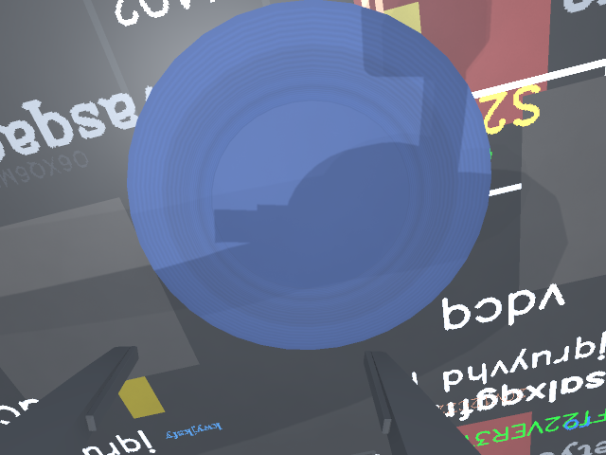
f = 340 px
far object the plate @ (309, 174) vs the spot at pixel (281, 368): the spot at pixel (281, 368)
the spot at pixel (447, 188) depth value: 0.210m
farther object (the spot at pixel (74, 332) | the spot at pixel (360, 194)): the spot at pixel (74, 332)
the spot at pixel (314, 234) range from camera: 0.226m
